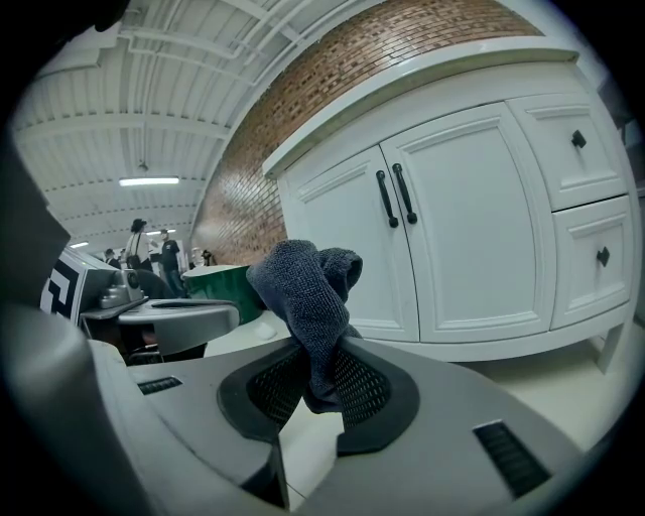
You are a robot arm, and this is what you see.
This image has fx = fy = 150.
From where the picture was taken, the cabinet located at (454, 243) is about 22.7 cm away.
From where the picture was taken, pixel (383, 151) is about 27.4 cm away.
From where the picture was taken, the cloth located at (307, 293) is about 7.6 cm away.
